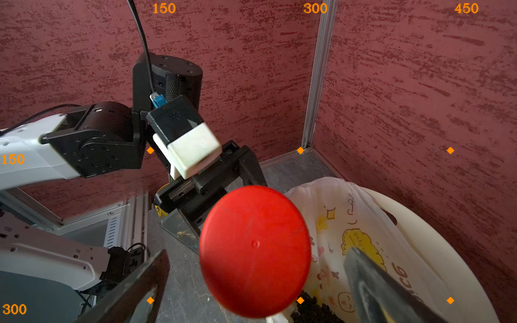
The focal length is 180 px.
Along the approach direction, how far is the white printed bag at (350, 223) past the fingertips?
18.7 cm
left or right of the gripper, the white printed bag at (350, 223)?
Right
